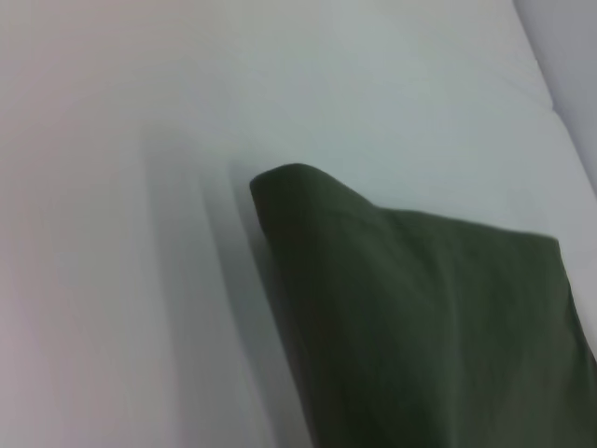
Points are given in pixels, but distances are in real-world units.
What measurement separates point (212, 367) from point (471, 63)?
0.457m

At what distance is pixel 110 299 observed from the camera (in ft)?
0.572

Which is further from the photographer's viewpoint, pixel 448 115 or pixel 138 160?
pixel 448 115

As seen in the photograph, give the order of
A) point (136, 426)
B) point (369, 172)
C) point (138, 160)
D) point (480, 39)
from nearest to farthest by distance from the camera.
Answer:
point (136, 426)
point (138, 160)
point (369, 172)
point (480, 39)

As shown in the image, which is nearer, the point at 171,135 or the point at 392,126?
the point at 171,135

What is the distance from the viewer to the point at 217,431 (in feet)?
0.602

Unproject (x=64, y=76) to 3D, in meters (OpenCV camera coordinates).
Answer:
(-0.077, -0.052, 0.195)

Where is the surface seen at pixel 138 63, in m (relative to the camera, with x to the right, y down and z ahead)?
(-0.060, -0.064, 0.223)

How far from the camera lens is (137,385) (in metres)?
0.170

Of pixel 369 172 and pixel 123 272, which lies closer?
pixel 123 272

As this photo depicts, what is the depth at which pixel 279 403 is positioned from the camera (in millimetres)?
207

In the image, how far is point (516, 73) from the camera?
659 millimetres

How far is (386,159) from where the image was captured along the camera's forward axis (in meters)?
0.343

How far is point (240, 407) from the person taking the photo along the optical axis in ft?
0.634

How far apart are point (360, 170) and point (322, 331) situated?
11.5cm

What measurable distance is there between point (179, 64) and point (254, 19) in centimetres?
7.4

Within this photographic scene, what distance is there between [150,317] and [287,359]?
0.061 metres

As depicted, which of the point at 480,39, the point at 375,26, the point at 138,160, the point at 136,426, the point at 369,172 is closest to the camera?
the point at 136,426

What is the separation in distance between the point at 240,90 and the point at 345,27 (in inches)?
5.59

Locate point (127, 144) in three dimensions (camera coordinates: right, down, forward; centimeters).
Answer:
(-5.9, -3.0, 20.3)

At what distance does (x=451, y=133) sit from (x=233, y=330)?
0.296 metres

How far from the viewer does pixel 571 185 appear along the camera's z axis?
0.641 metres

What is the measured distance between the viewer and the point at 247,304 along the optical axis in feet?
0.704
